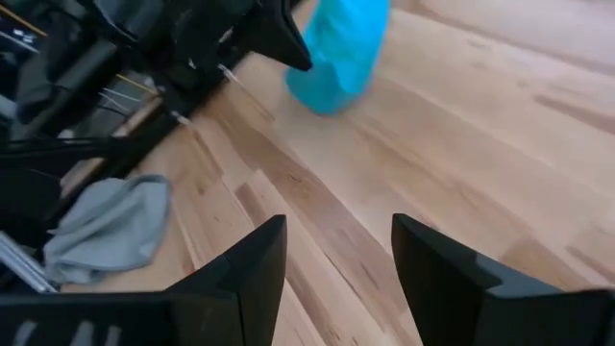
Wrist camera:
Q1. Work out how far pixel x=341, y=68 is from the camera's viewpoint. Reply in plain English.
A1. Relative to the camera, pixel x=341, y=68 sits at a depth of 13.7 in.

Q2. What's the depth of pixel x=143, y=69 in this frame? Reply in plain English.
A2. Pixel x=143, y=69 lies at roughly 18.3 in from the camera.

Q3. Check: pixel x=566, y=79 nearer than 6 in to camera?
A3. no

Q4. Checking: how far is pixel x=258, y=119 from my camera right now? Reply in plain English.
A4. Looking through the camera, pixel x=258, y=119 is about 16.9 in away.

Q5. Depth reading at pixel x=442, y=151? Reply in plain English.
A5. Pixel x=442, y=151 lies at roughly 11.1 in from the camera.

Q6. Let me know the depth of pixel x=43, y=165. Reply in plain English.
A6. In this image, the depth of pixel x=43, y=165 is roughly 18.0 in.

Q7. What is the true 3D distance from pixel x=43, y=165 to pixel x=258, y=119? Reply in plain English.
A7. The vector from pixel x=43, y=165 to pixel x=258, y=119 has a length of 13.1 in.

